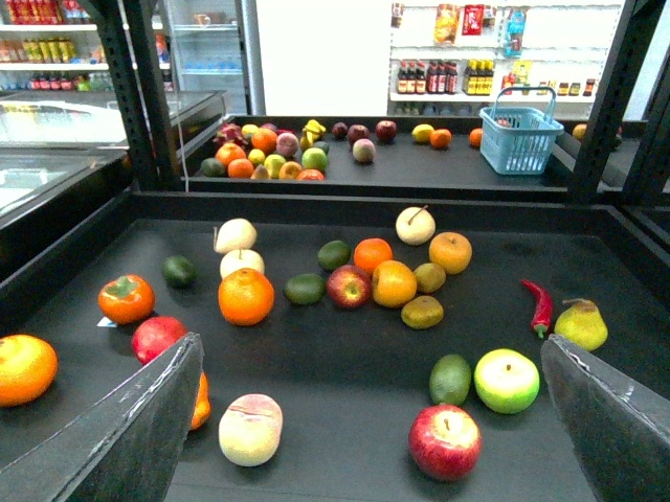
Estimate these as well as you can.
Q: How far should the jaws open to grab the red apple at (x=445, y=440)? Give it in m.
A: About 0.080 m.
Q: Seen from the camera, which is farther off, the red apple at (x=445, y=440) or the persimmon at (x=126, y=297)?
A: The persimmon.
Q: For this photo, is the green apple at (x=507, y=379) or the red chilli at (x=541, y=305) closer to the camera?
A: The green apple.
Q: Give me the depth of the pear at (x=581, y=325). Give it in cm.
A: About 66.6 cm.
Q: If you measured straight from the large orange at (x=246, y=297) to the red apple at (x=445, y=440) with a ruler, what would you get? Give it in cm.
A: About 37.8 cm.
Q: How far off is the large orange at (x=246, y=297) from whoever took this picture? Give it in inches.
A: About 27.3 in.
